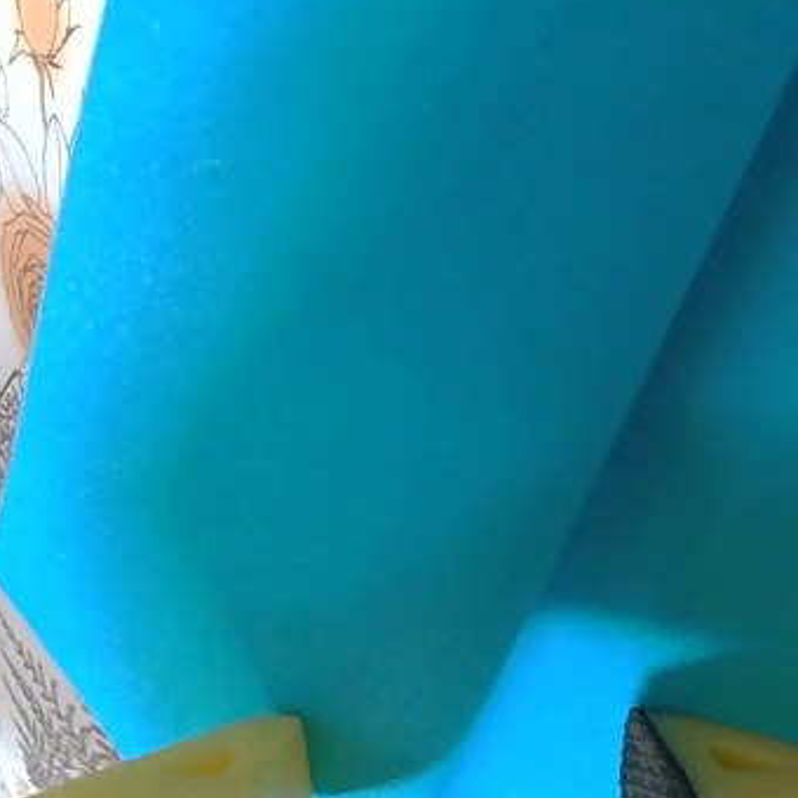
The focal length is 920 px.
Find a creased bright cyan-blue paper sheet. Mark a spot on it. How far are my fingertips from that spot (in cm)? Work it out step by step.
Where the fingertips would meet: pixel (478, 752), depth ≈ 9.3 cm
Creased bright cyan-blue paper sheet: pixel (430, 99), depth ≈ 6.2 cm
Forward = object depth − fingertip depth = 6.2 − 9.3 = -3.1 cm
Right of the fingertips ≈ -0.4 cm
Down from the fingertips ≈ -5.6 cm
Straight-line distance = √(forward² + right² + down²) = √((-3.1)² + (-0.4)² + (-5.6)²) = 6.4 cm
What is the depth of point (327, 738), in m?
0.094
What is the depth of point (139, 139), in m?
0.072
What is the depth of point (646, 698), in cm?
8.7
